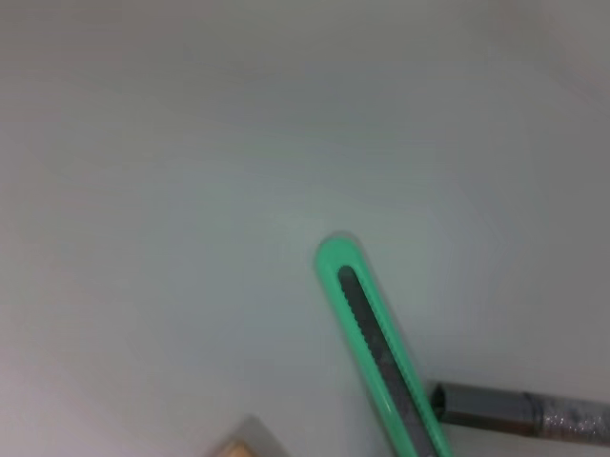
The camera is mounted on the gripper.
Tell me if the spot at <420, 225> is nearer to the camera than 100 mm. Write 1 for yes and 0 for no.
0
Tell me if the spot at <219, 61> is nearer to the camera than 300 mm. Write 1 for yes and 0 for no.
1
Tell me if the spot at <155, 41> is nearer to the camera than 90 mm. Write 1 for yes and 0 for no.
0
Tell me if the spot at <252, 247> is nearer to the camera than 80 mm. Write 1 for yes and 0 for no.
0
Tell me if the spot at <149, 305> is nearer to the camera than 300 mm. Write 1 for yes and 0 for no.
1
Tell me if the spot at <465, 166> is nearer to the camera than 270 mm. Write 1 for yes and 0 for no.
1
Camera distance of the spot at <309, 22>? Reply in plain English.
Maybe 204 mm.
